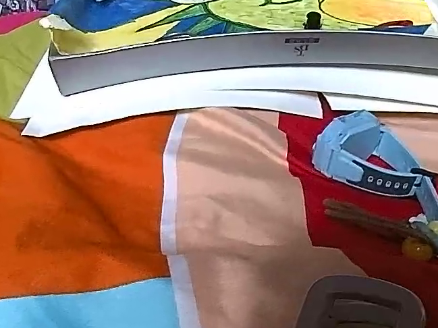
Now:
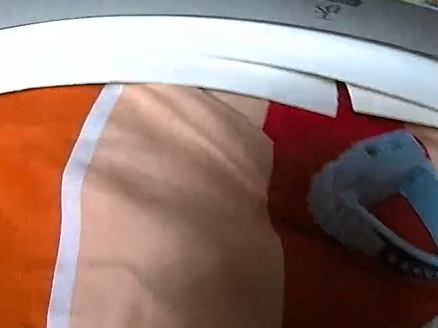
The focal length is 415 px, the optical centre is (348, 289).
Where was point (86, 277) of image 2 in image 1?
[184, 203]
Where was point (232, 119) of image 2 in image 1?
[258, 123]
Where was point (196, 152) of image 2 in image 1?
[239, 142]
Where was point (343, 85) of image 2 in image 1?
[321, 94]
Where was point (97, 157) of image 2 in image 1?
[181, 147]
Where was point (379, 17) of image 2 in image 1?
[334, 47]
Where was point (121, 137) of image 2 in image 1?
[192, 137]
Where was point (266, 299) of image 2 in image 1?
[294, 207]
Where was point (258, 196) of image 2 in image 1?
[281, 161]
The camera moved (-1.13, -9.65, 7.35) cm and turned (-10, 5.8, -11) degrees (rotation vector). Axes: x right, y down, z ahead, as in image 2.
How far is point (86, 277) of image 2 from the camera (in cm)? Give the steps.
Match in image 1: (184, 203)
Lens distortion: too large to triangulate
Depth ≈ 11.8 cm
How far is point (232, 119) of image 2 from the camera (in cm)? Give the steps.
Match in image 1: (258, 123)
Lens distortion: too large to triangulate
Depth ≈ 15.6 cm
